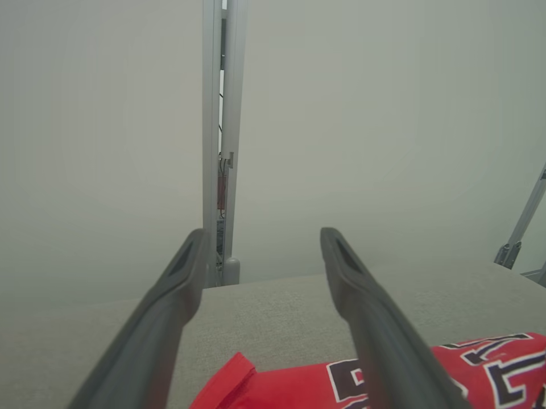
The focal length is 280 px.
Which one's nearer, the point at [522, 134] or the point at [272, 102]?
Answer: point at [272, 102]
Which one's nearer, the point at [404, 151] or the point at [101, 99]?
Answer: point at [101, 99]
Which one's nearer, the point at [212, 105] or the point at [385, 316]?
Answer: point at [385, 316]
Is the point at [194, 166] less than 0.3 meters away from where the picture was taken? Return a boolean.
Answer: false
